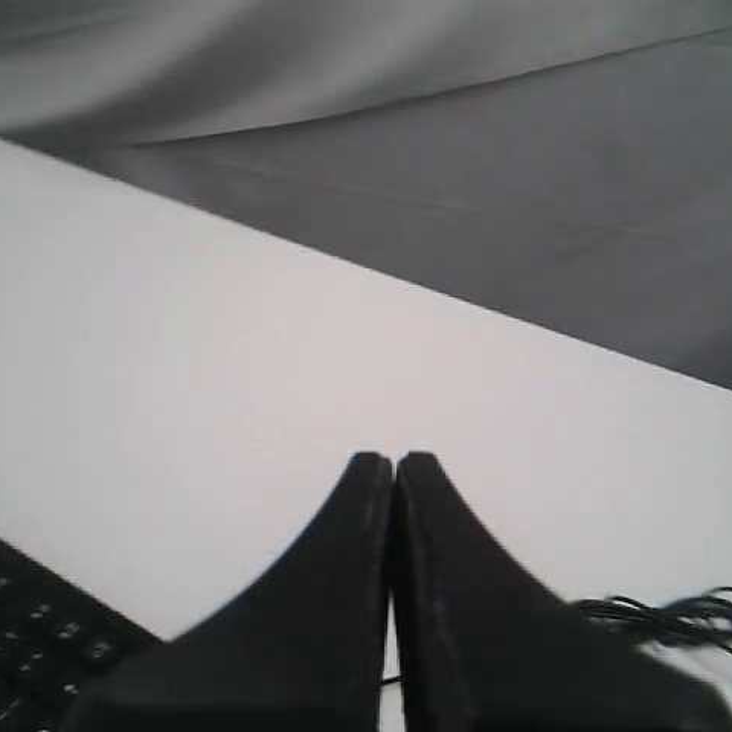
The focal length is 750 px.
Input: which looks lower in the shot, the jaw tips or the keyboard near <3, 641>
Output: the keyboard near <3, 641>
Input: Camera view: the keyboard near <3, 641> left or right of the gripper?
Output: left
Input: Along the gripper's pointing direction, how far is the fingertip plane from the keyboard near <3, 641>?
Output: ~7.2 in
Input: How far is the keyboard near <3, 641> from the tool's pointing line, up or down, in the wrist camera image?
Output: down 7.2 in
